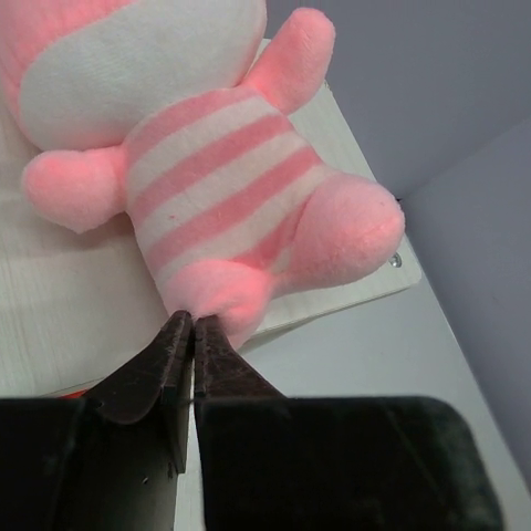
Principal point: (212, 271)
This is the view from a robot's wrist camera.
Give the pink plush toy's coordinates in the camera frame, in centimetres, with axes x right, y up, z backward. (-2.4, 6.0, -15.2)
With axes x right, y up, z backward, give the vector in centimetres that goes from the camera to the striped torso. (0.5, 3.4, -15.4)
